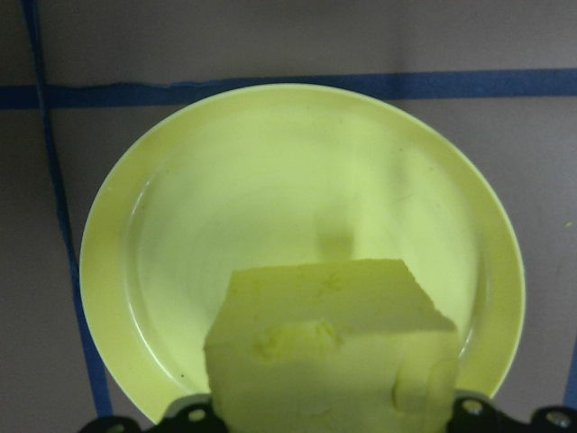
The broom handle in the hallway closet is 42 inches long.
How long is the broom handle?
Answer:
The broom handle is 42 inches long.
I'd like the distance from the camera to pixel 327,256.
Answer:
It's roughly 0.199 m from the lens.
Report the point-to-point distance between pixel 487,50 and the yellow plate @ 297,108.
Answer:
Estimated: 0.081 m.
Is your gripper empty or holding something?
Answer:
Holding something
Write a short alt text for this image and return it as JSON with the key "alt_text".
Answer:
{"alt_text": "A pale yellow block held in a gripper above a round yellow plate on a grey surface marked with blue tape."}
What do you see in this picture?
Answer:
A pale yellow block is held by a dark gripper in front of a round yellow plate, which rests on a grey surface with strips of blue tape.
